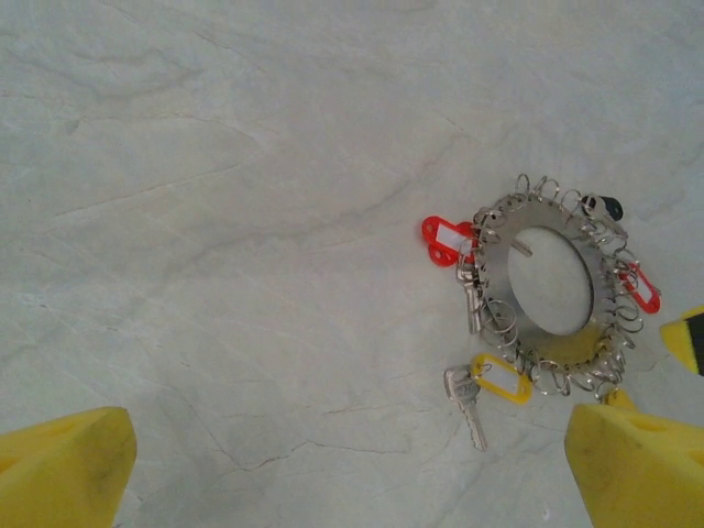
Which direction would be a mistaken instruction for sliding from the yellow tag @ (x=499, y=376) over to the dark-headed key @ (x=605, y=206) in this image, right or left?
left
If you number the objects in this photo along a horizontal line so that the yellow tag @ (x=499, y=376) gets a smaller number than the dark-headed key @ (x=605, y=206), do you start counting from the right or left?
left
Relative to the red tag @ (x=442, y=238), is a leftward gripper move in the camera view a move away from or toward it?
away from
